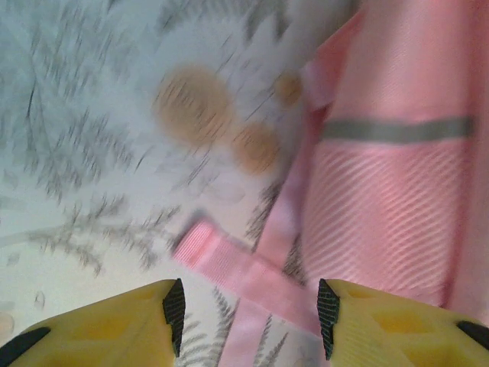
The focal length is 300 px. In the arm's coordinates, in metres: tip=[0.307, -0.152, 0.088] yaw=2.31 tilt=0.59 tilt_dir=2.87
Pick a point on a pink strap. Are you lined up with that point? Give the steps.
Pink strap: at (229, 264)
Where the gripper would land: (183, 232)
Offset right in the image: about 0.026 m
Offset up in the image: about -0.024 m
Image right, in the arm's axes = (cos(yaw), sin(yaw)) = (cos(2.31), sin(2.31)) = (-0.674, 0.739)
Image up, in the arm's axes = (-sin(yaw), cos(yaw)) = (-0.739, -0.674)
Move = offset right * image right + offset up * image up = 0.026 * (-0.674, 0.739) + (-0.024) * (-0.739, -0.674) = (0.000, 0.035) m
Goal = tip + move = (0.307, -0.152) + (0.000, 0.035) = (0.307, -0.117) m
Distance to move = sqrt(0.000^2 + 0.035^2) = 0.035 m
Lined up (within 0.02 m)? 0.035 >= 0.02, so no
